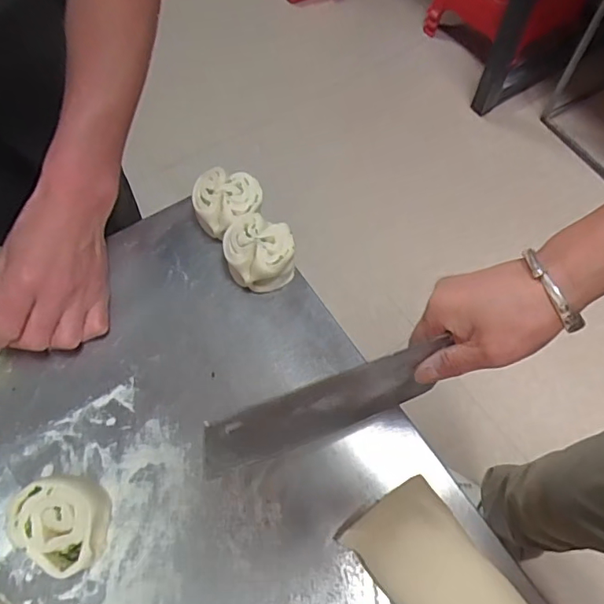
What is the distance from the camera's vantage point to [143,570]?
1.235 feet

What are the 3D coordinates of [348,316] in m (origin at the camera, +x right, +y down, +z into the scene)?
(0.114, 0.035, 1.252)

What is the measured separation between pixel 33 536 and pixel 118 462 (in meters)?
0.08

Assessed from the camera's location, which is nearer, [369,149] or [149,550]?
[149,550]

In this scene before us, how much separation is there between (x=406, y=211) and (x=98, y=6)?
3.381 feet

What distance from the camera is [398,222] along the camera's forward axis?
1355 mm

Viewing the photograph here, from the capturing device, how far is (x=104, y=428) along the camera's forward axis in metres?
0.42

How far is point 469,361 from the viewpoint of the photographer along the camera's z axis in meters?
0.33

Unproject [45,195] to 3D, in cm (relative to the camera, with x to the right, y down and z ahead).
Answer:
(-21.4, -8.9, 43.0)

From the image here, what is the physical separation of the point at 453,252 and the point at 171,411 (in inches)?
42.03

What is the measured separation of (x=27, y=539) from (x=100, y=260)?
0.22 meters

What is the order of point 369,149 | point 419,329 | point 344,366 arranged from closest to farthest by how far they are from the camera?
point 419,329 < point 344,366 < point 369,149

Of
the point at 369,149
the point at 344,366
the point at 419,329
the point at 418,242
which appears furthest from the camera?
the point at 369,149

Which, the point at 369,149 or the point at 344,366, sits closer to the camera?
the point at 344,366

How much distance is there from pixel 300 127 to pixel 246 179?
1138mm

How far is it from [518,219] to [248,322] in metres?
1.13

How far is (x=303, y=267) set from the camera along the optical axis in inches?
49.67

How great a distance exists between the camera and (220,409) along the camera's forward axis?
429 millimetres

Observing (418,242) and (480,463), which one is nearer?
(480,463)

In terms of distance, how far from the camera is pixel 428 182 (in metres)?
1.42

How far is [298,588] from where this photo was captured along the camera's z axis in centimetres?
37.2

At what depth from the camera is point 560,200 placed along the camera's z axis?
1409 mm

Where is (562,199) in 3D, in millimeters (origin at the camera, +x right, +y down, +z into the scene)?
(713, -281, 1408)
